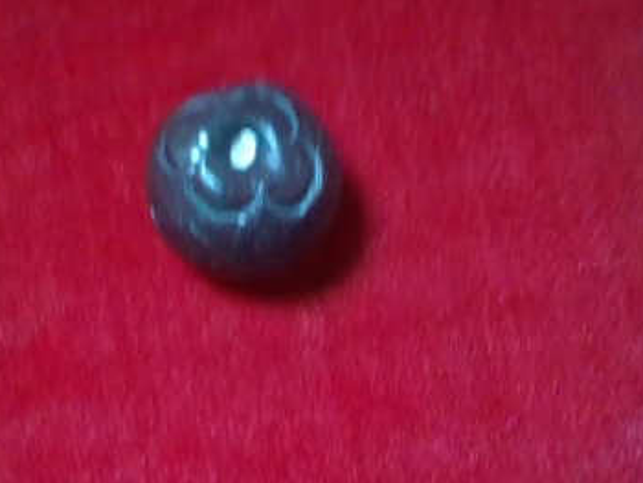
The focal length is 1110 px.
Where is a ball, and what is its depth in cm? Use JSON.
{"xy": [245, 182], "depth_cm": 31.6}
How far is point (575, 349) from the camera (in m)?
0.36
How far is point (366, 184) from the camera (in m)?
0.37
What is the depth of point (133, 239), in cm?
36.6
